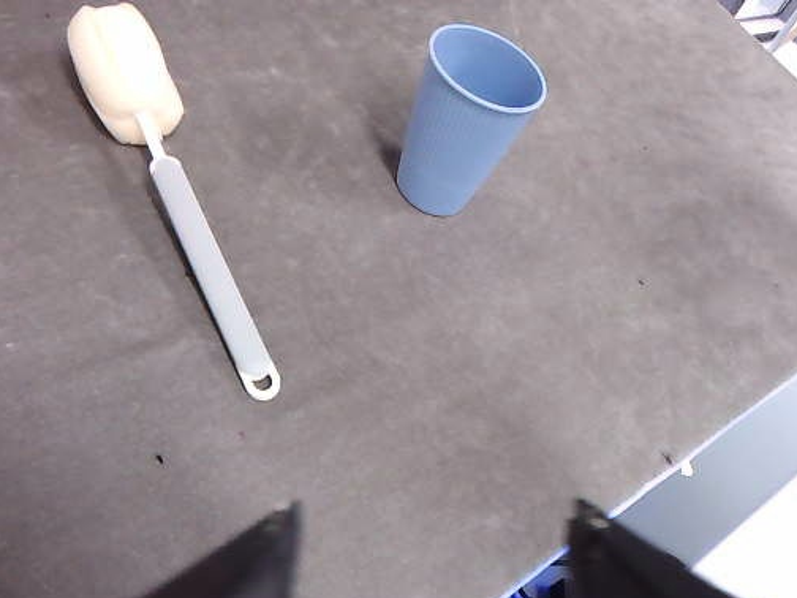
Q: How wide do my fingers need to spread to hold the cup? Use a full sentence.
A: The real width of the cup is roughly 71 millimeters.
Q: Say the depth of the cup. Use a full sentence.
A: The cup lies at roughly 463 millimeters from the camera.
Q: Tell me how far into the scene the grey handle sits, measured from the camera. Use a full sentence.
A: The scene depth at the grey handle is 399 millimeters.
